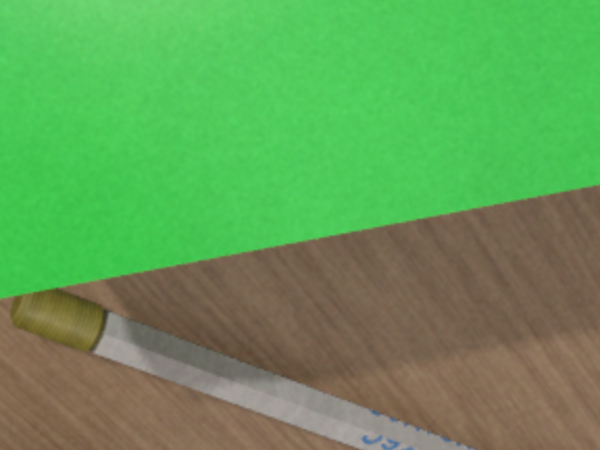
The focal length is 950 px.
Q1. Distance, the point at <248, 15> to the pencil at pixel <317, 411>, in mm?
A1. about 81 mm

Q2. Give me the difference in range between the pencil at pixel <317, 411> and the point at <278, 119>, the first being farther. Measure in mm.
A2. about 63 mm

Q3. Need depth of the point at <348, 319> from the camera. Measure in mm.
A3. about 144 mm

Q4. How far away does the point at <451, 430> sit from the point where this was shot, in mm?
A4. about 160 mm

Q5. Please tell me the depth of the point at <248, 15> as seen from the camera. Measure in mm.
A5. about 75 mm

